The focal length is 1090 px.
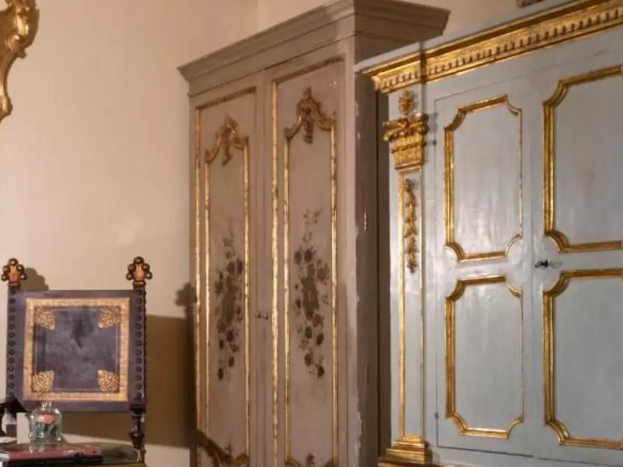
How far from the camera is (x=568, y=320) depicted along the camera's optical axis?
3.61m

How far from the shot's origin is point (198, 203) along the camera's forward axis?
5.28 m

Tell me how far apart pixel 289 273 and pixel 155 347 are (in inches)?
36.3

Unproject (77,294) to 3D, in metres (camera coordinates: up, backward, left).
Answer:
(-0.25, -4.39, 0.96)

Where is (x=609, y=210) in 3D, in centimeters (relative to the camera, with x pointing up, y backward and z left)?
(6, -354, -89)

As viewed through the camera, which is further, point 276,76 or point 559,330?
point 276,76

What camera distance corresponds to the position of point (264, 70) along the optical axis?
4.96 meters

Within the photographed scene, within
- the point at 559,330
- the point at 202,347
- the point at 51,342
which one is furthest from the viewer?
the point at 202,347

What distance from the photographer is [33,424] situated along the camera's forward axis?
11.3 feet

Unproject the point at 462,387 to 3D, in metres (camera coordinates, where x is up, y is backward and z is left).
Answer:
(-0.55, -3.92, -0.52)

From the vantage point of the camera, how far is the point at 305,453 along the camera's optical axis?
4.56m

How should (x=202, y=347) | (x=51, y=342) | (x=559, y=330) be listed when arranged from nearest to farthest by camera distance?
(x=559, y=330) → (x=51, y=342) → (x=202, y=347)

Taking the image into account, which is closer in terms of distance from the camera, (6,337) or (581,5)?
(581,5)

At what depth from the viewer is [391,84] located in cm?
431

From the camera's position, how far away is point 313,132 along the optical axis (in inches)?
184

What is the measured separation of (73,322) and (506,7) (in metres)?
2.12

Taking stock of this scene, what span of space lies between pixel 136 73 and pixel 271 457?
197 centimetres

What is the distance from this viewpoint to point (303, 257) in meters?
4.68

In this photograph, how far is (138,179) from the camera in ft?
17.3

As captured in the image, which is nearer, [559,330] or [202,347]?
[559,330]

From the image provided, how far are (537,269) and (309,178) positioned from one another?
127 centimetres

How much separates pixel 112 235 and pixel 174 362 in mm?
714

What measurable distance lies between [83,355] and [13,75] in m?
1.39
